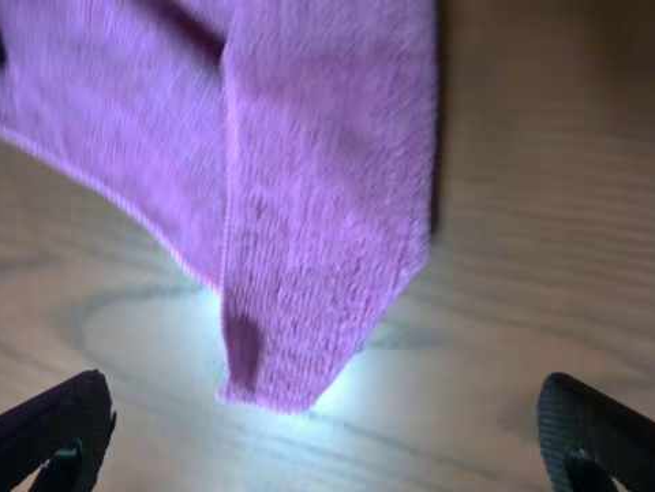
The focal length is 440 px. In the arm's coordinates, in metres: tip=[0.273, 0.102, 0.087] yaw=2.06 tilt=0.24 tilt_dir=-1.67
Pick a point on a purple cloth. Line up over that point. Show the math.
Purple cloth: at (238, 111)
Spot straight below the gripper: (363, 265)
Error right in the picture ≈ -0.050 m
Error up in the picture ≈ 0.059 m
Picture right, in the arm's axes = (cos(yaw), sin(yaw)) = (cos(2.06), sin(2.06)) = (-0.470, 0.883)
Picture up, in the arm's axes = (-sin(yaw), cos(yaw)) = (-0.883, -0.470)
Move = error right × picture right + error up × picture up = -0.050 × (-0.470, 0.883) + 0.059 × (-0.883, -0.470) = (-0.029, -0.072) m
Goal = tip + move = (0.273, 0.102) + (-0.029, -0.072) = (0.244, 0.030) m
Distance to move = √((-0.029)² + (-0.072)²) = 0.078 m
Lined up to begin with (within 0.02 m)? 0.078 ≥ 0.02, so no
